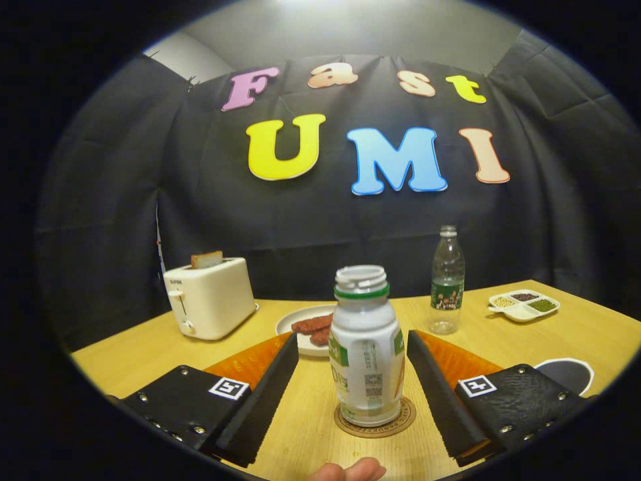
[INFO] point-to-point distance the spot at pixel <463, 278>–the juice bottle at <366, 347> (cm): 26.4
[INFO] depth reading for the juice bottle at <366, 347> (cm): 10.9
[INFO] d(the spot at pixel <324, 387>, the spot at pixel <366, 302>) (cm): 18.3
